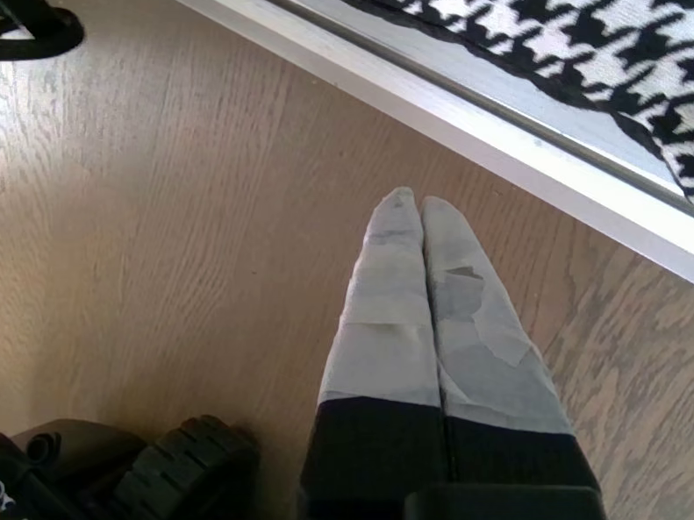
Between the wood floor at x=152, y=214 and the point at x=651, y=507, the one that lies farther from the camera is the wood floor at x=152, y=214.
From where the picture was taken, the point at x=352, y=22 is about 31.8 cm away.
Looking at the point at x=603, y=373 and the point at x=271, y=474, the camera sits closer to the point at x=603, y=373.
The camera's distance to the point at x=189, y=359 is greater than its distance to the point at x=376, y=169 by 17.3 cm.
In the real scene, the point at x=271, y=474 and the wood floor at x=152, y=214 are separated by 27.8 cm, point to point.
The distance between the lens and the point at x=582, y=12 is 16.9 cm.
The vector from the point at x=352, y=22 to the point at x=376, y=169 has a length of 11.7 cm.
